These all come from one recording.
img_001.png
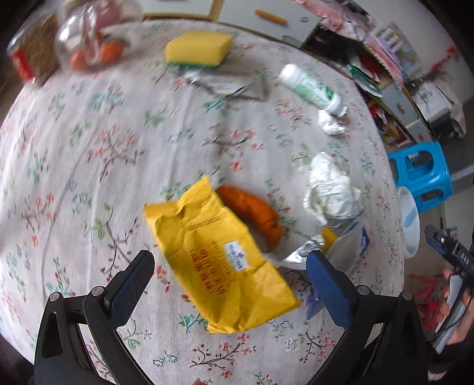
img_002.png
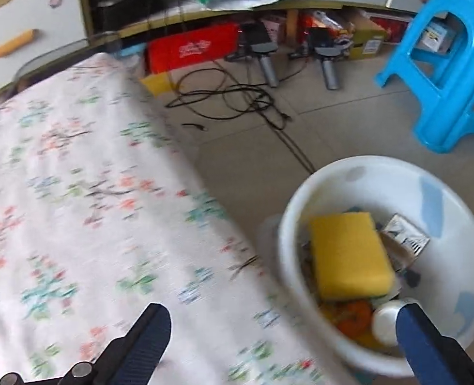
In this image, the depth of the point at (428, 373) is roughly 62 millimeters.
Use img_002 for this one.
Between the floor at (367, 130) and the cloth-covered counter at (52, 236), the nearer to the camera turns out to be the cloth-covered counter.
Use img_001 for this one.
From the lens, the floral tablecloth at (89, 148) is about 128 millimeters away.
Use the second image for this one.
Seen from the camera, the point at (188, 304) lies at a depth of 167 millimeters.
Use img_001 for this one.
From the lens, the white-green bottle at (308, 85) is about 207 millimeters away.
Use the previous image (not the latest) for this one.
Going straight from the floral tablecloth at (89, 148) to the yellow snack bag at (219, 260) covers 157 millimeters.
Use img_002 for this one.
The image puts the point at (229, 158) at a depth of 683 millimeters.
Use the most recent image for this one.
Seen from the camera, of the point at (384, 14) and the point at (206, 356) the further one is the point at (384, 14).
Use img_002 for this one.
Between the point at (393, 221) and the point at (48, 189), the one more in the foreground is the point at (48, 189).
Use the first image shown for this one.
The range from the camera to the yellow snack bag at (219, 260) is 121 millimeters.
